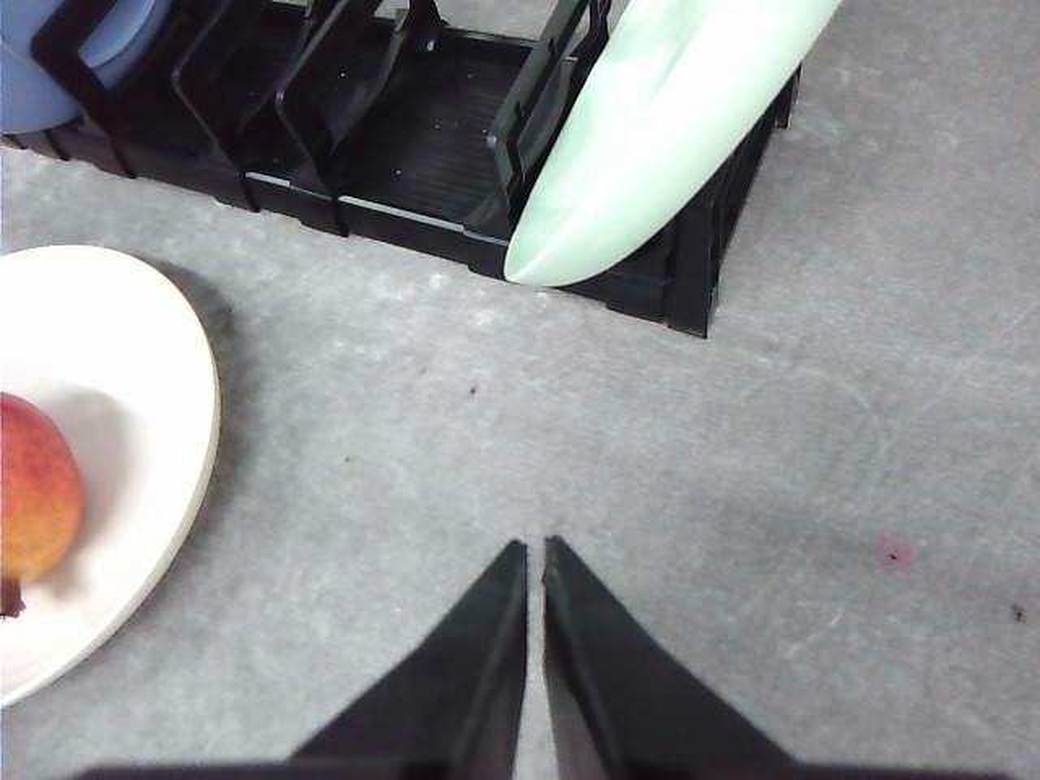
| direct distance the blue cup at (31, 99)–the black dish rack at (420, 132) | 17.4cm. |
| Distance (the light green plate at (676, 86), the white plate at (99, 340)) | 29.6cm. |
